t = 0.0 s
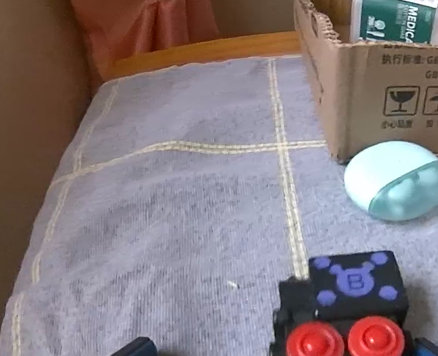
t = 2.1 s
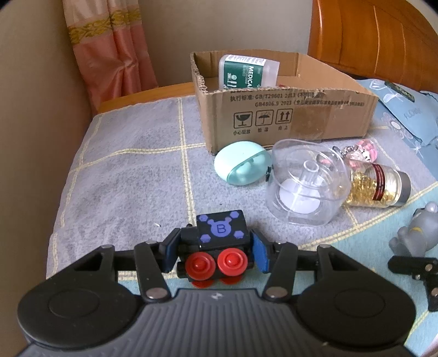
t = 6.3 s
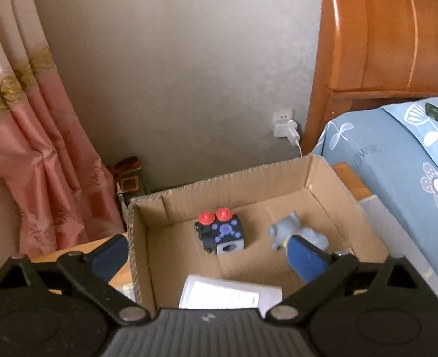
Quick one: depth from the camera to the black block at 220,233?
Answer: roughly 11 inches
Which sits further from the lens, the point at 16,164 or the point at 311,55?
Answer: the point at 311,55
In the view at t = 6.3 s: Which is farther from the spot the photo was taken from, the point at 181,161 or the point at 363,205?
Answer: the point at 181,161
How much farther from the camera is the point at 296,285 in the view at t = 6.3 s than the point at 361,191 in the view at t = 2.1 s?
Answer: 4 inches
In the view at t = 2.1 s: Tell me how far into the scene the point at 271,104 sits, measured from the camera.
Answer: roughly 8 inches
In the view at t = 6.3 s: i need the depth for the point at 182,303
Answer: roughly 8 inches
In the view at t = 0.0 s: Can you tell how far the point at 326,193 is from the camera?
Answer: roughly 8 inches
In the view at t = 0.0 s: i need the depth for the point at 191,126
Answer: roughly 11 inches
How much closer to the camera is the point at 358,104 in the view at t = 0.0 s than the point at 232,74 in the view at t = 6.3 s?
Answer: 22 inches
